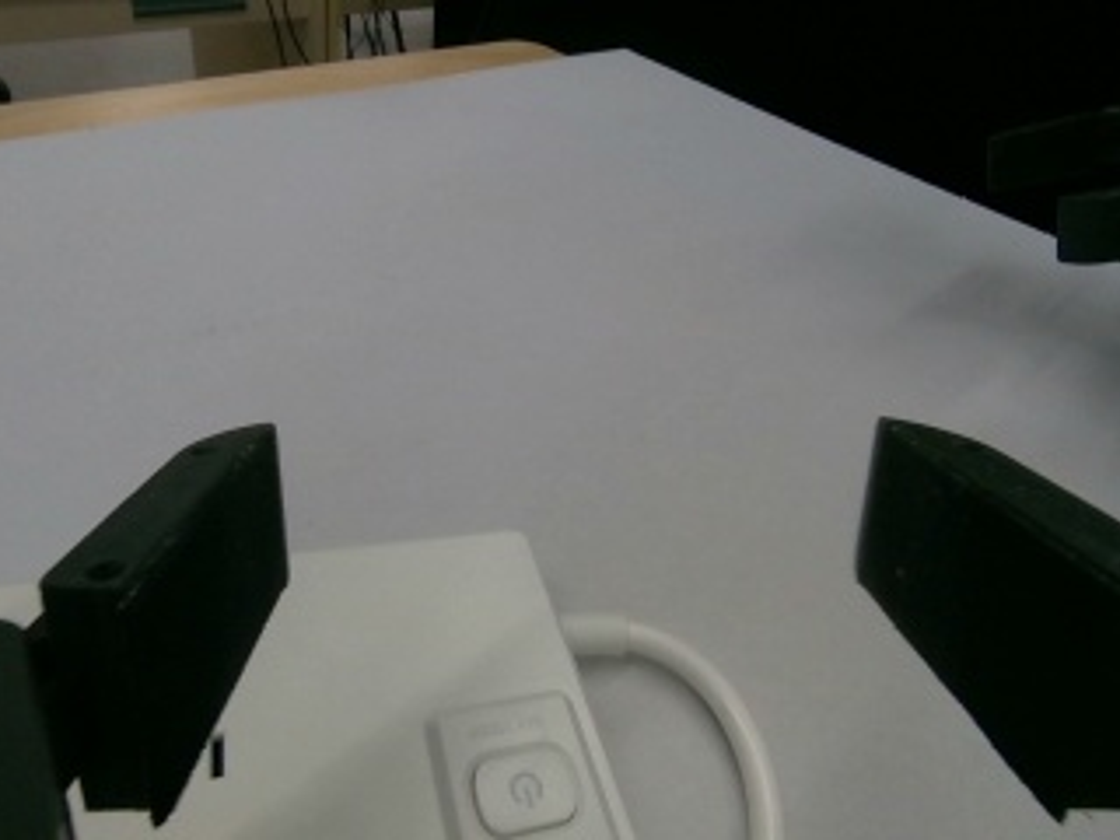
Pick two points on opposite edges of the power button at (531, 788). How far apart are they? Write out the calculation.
Actual size ≈ 1.9 cm
Edges: (474, 803), (576, 778)
Apparent size = √((576 − 474)² + (803 − 778)²) = 105 px
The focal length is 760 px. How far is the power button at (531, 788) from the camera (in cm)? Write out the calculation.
Depth = focal length × actual size ÷ apparent size = 760 × 1.9 ÷ 105 = 13.8 cm
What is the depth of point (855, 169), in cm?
45.8
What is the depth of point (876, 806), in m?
0.17
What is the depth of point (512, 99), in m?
0.47
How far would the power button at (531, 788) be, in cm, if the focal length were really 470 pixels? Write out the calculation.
Depth = focal length × actual size ÷ apparent size = 470 × 1.9 ÷ 105 = 8.5 cm
